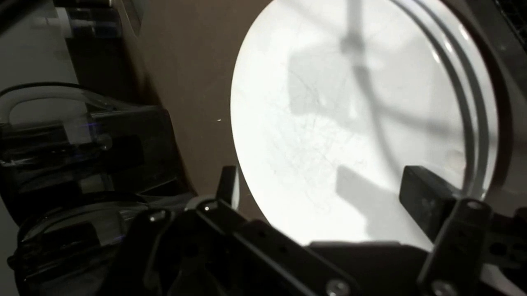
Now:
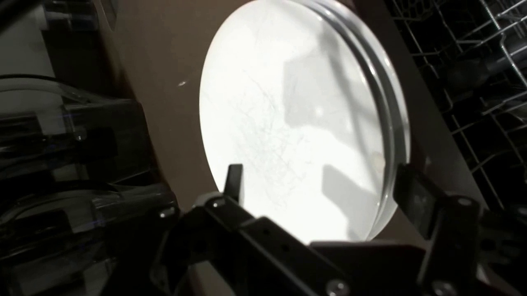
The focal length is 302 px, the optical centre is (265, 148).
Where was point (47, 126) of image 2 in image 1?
[73, 135]
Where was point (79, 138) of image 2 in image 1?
[104, 147]
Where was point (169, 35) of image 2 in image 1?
[201, 35]
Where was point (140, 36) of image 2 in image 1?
[167, 39]
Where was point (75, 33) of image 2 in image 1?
[99, 40]
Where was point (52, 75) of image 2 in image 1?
[77, 83]
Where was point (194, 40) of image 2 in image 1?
[231, 38]
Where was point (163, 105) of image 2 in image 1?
[192, 110]
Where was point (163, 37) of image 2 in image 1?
[194, 38]
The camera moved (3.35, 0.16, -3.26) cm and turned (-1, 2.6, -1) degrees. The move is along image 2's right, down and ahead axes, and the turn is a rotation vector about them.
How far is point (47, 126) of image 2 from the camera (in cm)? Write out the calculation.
Same point in image 1: (73, 135)
Lens distortion: small
With the camera's turn undone = (73, 135) rotated by (1, -2.6, 1) degrees = (53, 126)
Disparity in x = 53 - 47 = 6 px, too small to triangulate
Estimated depth: about 50.3 cm
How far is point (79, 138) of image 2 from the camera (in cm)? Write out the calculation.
Same point in image 1: (104, 147)
Lens distortion: small
With the camera's turn undone = (104, 147) rotated by (1, -2.6, 1) degrees = (86, 139)
Disparity in x = 86 - 79 = 7 px, too small to triangulate
Estimated depth: about 53.3 cm
